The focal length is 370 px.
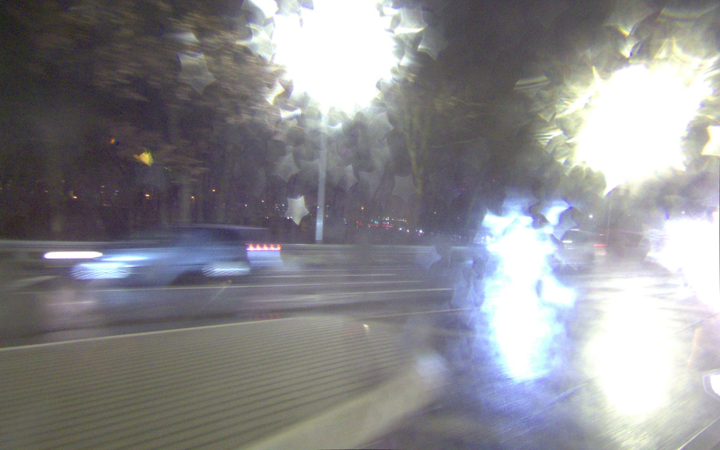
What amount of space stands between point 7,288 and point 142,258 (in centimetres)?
234

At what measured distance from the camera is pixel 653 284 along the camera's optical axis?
10.3m

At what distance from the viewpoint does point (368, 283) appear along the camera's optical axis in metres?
9.07

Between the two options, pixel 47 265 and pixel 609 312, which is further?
pixel 47 265

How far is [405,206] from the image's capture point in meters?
19.1

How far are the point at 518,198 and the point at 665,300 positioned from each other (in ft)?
64.3

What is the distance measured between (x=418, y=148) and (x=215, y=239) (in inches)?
495

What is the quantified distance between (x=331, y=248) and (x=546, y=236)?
8363mm

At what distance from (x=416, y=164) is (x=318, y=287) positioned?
40.2ft

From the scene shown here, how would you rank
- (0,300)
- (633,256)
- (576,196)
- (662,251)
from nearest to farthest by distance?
(0,300)
(633,256)
(662,251)
(576,196)

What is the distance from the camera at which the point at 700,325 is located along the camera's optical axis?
6.09m

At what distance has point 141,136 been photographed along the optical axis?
14536 mm

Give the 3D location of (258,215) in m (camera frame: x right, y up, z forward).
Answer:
(-4.63, 0.54, 16.47)

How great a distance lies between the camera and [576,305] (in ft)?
23.6

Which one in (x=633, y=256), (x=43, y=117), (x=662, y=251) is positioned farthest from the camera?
(x=662, y=251)

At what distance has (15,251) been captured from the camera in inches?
419

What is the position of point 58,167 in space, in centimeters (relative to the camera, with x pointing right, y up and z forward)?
(-1284, 245, 1558)

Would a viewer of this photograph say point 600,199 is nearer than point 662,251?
No

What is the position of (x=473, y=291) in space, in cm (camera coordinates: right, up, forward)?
(245, -137, 818)

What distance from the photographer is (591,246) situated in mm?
14901

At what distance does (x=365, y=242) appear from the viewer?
434 centimetres

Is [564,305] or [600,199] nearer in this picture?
[564,305]

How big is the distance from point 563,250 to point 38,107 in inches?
767
